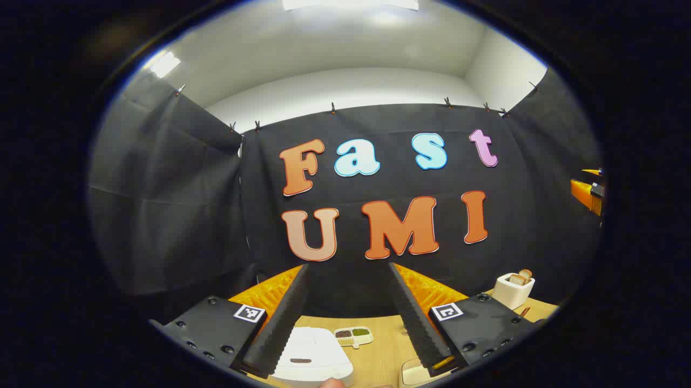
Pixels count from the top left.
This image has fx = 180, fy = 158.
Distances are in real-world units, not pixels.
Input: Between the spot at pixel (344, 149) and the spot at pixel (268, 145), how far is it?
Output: 53.7 cm
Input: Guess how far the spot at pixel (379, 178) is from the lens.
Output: 79.8 cm
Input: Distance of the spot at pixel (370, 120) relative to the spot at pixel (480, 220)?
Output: 86.9 cm
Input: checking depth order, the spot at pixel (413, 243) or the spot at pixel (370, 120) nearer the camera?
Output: the spot at pixel (413, 243)
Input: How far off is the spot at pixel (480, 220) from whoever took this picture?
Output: 65.3 cm
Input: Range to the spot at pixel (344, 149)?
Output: 88.5 cm
